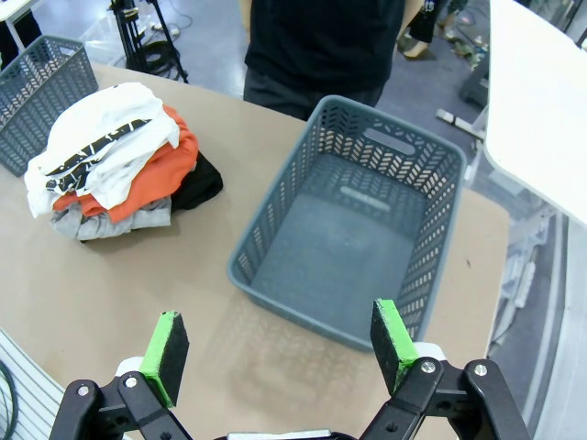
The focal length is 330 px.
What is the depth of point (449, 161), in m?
0.44
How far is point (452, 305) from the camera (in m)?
0.46
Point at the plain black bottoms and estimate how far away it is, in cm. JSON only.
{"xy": [197, 179], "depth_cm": 48.3}
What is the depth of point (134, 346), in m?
0.42
